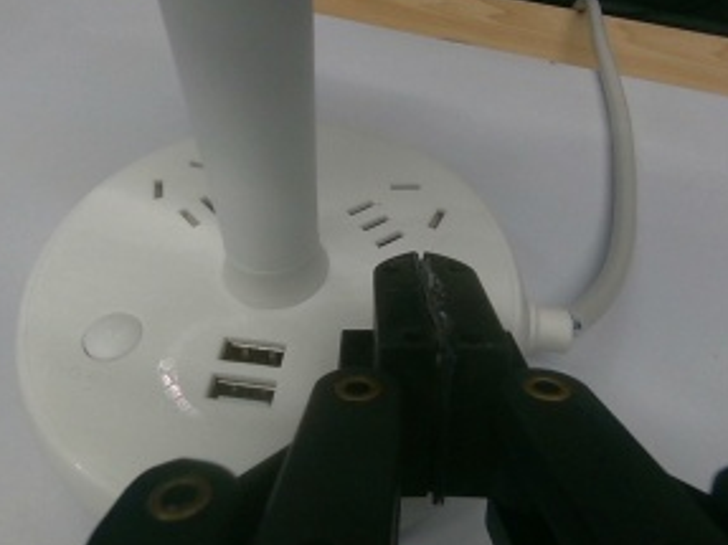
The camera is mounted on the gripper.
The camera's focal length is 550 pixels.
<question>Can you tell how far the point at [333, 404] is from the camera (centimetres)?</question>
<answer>Approx. 6.9 centimetres.</answer>
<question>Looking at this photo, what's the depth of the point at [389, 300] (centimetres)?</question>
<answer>Approx. 8.6 centimetres.</answer>
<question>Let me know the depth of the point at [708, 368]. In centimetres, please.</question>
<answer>Approx. 15.0 centimetres.</answer>
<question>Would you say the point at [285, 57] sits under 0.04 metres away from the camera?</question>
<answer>No.</answer>
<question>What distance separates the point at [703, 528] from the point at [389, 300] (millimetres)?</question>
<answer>Approx. 49 millimetres.</answer>
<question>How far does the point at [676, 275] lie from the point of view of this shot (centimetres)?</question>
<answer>Approx. 17.1 centimetres.</answer>
